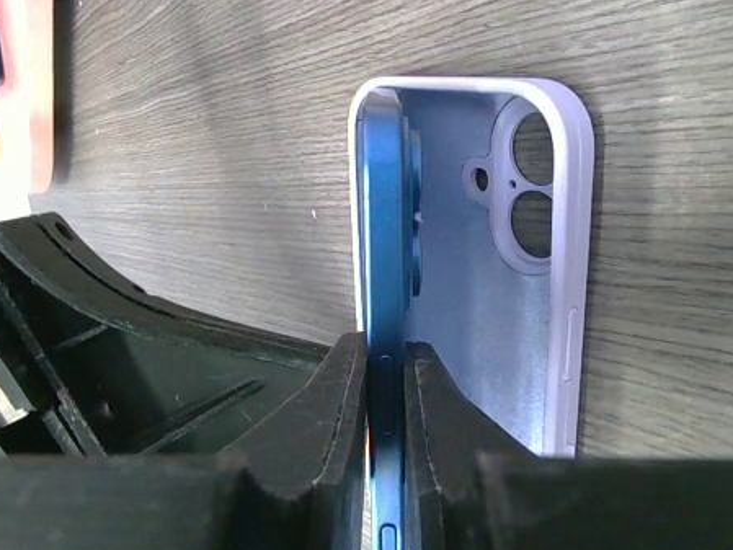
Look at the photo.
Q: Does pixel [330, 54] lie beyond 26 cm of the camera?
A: No
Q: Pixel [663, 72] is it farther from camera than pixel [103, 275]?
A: No
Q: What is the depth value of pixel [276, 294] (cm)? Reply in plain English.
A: Roughly 26.5 cm.
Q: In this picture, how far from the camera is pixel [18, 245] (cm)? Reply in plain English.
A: 17.6 cm, roughly.
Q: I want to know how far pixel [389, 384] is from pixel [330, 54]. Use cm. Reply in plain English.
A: Looks like 11.8 cm.
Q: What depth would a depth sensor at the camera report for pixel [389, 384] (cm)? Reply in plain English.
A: Around 12.1 cm.
